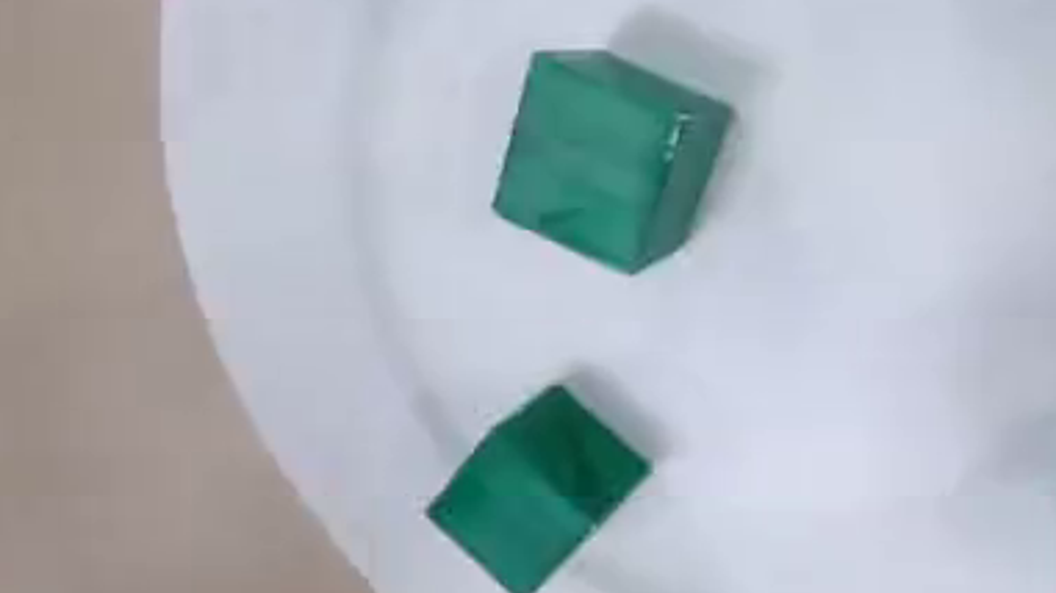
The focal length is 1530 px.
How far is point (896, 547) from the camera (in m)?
0.21
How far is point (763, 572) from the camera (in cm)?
21.7
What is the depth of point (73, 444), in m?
0.27
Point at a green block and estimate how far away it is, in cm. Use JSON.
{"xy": [613, 151], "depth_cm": 17.5}
